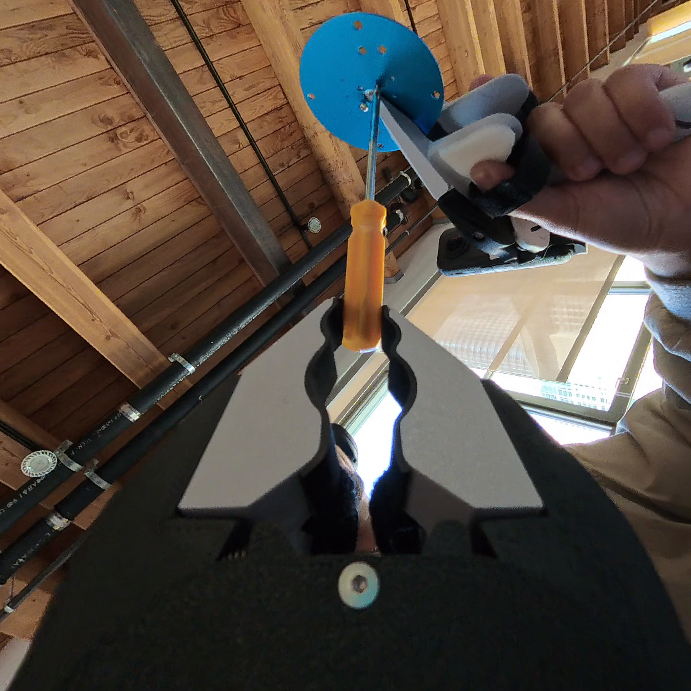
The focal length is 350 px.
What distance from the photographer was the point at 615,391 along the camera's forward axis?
1872 mm

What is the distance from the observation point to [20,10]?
1.86m

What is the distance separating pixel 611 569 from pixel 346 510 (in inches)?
4.35

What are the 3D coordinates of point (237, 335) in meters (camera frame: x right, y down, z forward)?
(-0.795, -0.072, 2.719)

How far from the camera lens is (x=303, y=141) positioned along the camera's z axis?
9.787 feet

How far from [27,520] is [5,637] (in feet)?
2.30

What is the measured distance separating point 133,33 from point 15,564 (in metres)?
2.63

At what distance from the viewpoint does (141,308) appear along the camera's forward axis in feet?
7.75

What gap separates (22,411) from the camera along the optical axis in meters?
2.07

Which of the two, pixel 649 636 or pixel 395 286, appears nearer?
pixel 649 636

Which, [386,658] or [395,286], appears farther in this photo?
[395,286]

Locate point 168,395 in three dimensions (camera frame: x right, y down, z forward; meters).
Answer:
(-1.069, 0.306, 2.232)

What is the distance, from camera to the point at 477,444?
0.07m

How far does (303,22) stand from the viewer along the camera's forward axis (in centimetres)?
277.9

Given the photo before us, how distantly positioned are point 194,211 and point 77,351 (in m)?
1.14

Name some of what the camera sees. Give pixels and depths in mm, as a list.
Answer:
- small silver screw (368, 94): 191 mm
- steel shaft (373, 154): 179 mm

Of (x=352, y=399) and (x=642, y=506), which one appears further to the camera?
(x=352, y=399)

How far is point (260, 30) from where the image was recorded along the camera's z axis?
255.8 centimetres
